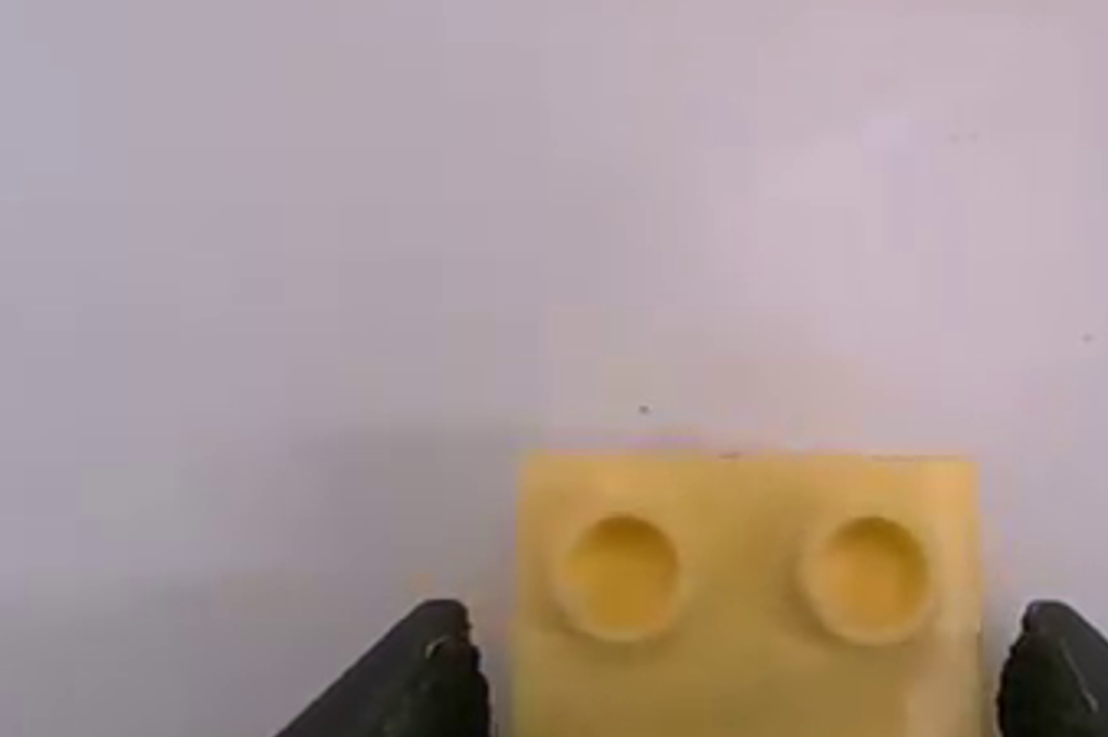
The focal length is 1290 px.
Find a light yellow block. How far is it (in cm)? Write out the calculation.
Pixel: (752, 705)
Edges: (513, 720), (981, 720)
Span in pixels = 981 - 513 = 468 px
Actual span ≈ 3.3 cm
Distance = focal length · actual span / span in pixels = 1290 · 3.3 / 468 = 9.1 cm
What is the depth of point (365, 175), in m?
0.113
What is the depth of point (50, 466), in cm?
10.7
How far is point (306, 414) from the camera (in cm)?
10.8
